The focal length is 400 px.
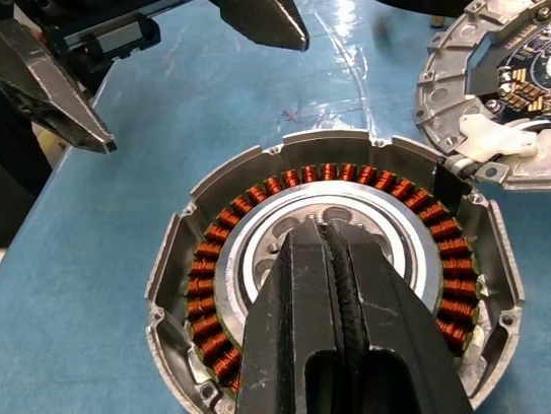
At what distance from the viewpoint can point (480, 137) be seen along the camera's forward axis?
0.369ft

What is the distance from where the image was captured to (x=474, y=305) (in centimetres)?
9.6

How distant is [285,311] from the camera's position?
66mm

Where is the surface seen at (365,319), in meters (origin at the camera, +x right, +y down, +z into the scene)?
(0.014, 0.017, 0.063)

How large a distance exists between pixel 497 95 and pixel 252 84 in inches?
5.10

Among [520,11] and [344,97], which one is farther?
[344,97]

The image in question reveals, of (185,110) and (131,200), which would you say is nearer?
(131,200)

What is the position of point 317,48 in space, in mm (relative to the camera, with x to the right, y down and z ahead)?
(24, -92, 229)

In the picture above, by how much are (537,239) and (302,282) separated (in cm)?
10.1

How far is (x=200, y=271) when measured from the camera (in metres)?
0.114

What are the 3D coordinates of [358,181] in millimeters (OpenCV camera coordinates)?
(26, -8, 125)

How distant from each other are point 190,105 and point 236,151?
2.08 inches

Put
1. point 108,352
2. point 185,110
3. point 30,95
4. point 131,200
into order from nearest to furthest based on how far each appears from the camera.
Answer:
point 30,95, point 108,352, point 131,200, point 185,110

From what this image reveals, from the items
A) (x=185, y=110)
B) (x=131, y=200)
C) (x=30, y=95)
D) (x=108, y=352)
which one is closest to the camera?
(x=30, y=95)

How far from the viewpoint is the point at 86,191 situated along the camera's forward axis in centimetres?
19.2

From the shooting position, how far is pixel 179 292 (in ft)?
0.382

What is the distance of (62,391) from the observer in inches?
5.18

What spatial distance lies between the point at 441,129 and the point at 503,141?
0.065 feet

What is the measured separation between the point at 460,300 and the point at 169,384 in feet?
0.236

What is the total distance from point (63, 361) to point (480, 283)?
133 millimetres

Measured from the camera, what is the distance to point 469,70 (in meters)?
0.132

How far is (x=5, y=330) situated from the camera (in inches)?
5.98
